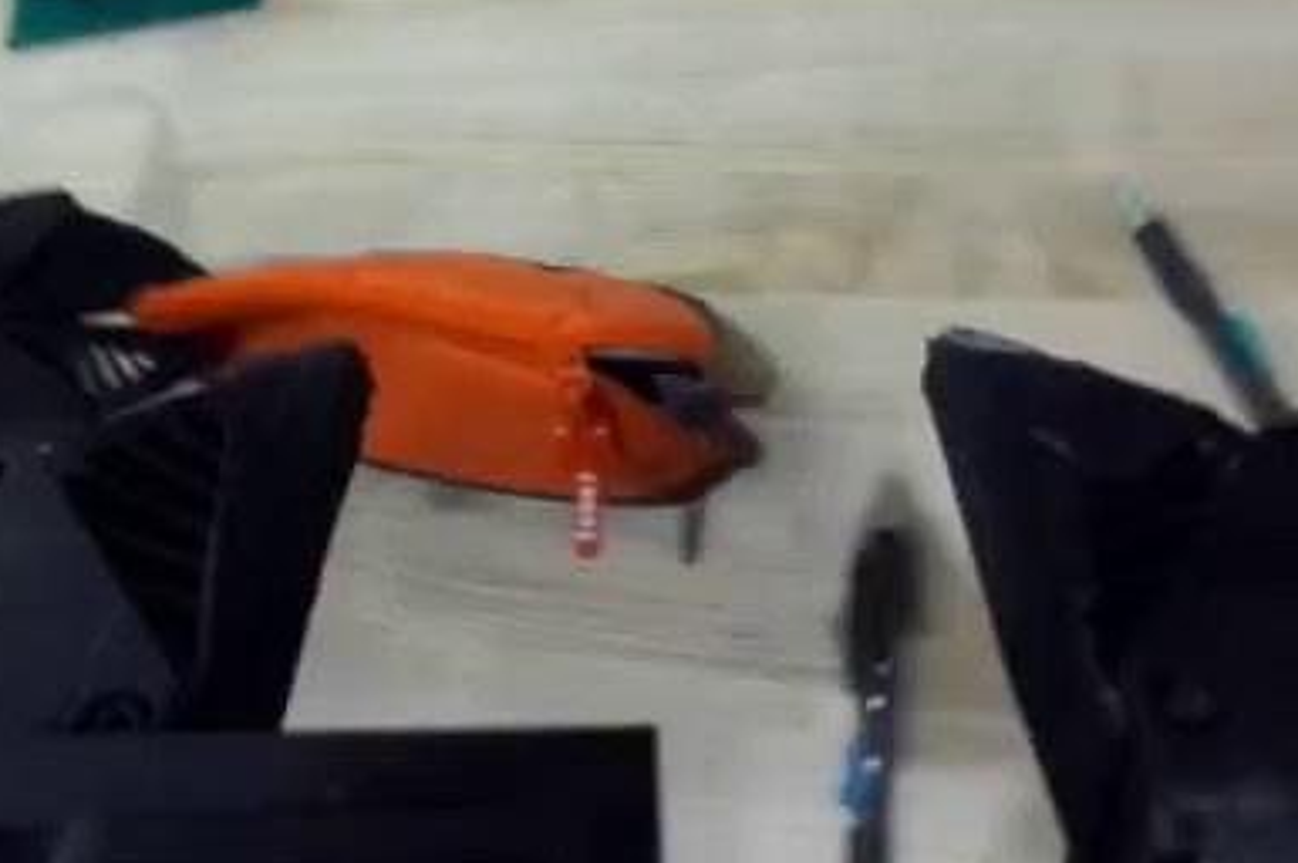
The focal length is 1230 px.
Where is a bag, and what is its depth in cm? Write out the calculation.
Location: (443, 362)
Opposite edges: (269, 262), (733, 471)
Span in pixels = sqrt((733 - 269)**2 + (471 - 262)**2) = 509 px
Actual span ~ 18.0 cm
Depth = focal length * actual span / span in pixels = 1230 * 18.0 / 509 = 43.5 cm
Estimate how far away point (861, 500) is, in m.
0.42
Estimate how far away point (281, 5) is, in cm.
59.2
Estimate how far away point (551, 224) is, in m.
0.50
